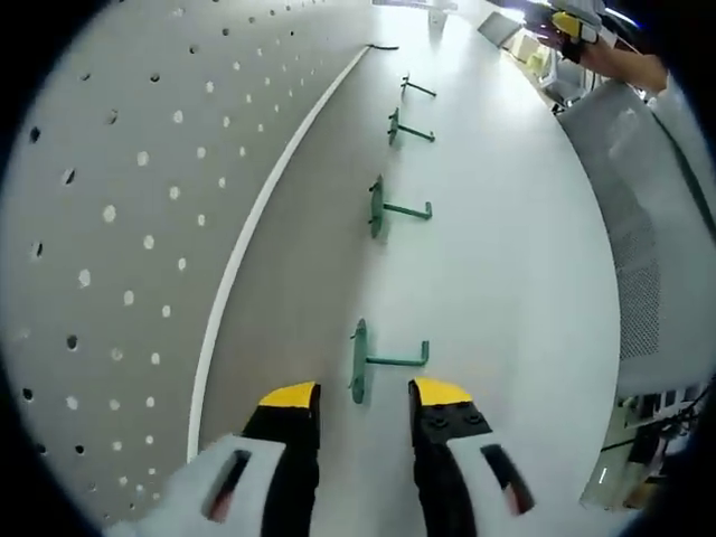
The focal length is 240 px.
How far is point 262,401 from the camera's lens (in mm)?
86

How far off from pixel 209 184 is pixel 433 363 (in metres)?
0.161

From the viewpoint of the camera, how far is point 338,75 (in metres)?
0.225

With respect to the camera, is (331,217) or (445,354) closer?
(445,354)

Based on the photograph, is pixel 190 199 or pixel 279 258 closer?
pixel 190 199

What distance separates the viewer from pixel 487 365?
0.123 m

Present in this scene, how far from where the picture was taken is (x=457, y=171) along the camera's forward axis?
17.4cm

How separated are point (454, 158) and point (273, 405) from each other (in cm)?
21.9

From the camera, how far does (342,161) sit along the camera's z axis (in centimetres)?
17.7

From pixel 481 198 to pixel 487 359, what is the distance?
0.121 m

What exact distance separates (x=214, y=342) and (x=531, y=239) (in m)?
0.244

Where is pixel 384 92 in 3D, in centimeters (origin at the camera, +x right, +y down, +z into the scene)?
(2.7, -21.6, 22.1)

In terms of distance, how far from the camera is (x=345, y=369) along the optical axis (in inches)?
4.93

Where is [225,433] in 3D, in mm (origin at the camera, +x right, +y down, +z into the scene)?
(-89, 104, 108)

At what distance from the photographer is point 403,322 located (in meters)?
0.134

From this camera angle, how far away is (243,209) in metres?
0.143

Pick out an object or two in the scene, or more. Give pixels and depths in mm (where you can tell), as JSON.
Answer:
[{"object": "white pegboard", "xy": [123, 203]}, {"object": "white table", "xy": [515, 291], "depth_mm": 138}]
